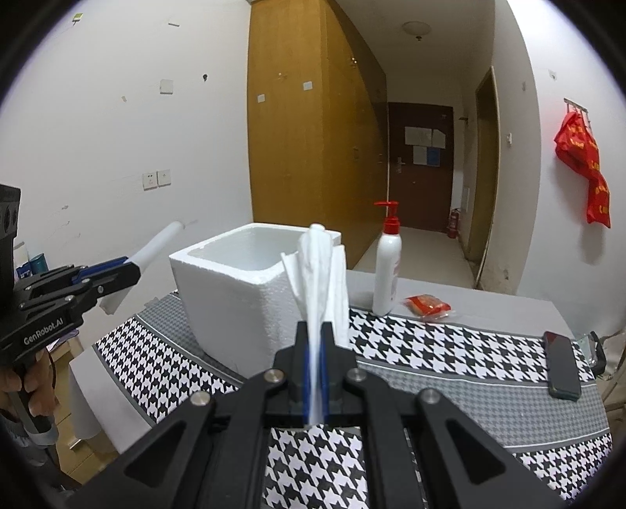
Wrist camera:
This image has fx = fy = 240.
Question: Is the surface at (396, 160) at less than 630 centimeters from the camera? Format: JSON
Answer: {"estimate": true}

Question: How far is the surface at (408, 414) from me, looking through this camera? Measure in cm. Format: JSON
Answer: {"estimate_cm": 6.2}

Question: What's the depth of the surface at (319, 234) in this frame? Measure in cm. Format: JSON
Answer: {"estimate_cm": 15.7}

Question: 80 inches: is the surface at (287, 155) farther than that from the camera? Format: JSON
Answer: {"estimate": false}

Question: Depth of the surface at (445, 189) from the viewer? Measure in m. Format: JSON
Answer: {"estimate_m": 3.185}

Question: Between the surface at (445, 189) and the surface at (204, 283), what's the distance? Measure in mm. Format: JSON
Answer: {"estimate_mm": 3847}

